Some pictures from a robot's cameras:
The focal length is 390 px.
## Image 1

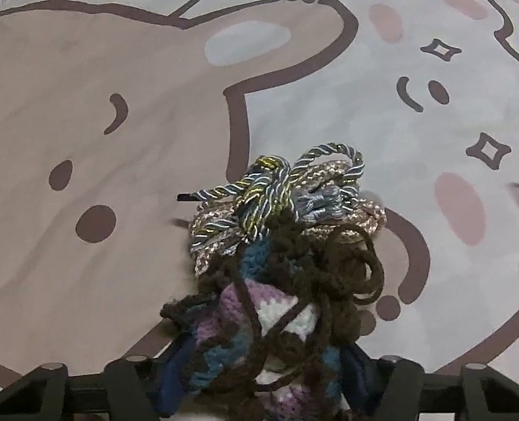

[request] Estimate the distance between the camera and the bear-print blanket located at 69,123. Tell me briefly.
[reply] Its depth is about 245 millimeters.
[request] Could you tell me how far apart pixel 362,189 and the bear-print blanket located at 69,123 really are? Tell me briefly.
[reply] I get 199 millimeters.
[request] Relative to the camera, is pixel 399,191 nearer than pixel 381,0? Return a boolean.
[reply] True
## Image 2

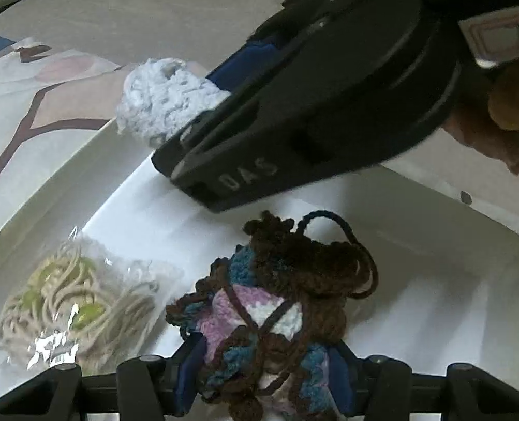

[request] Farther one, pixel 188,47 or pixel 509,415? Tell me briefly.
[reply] Pixel 188,47 is further away.
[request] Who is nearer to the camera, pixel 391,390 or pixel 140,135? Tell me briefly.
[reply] Pixel 391,390 is the nearer one.
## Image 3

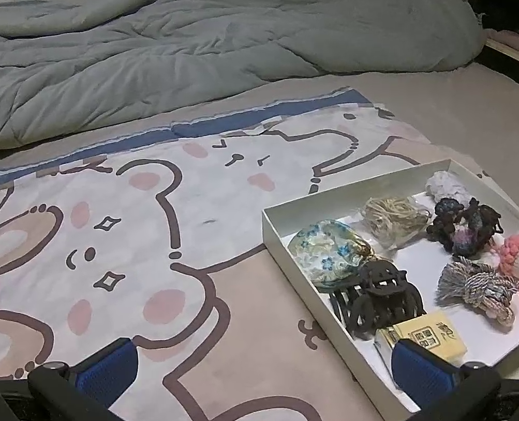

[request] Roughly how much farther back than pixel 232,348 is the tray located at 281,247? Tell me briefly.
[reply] Roughly 53 millimeters farther from the camera.
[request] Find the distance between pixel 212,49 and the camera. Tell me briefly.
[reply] Estimated at 811 millimeters.
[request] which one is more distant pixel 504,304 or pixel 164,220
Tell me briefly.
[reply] Pixel 164,220, by depth.
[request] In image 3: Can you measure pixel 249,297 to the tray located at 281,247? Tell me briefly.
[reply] Approximately 61 millimeters.
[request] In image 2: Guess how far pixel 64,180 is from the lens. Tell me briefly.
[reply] It's about 202 millimeters away.
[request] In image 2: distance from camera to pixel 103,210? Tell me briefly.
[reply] Pixel 103,210 sits about 233 millimeters away.
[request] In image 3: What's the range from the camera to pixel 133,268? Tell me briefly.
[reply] The camera is 420 millimeters from pixel 133,268.
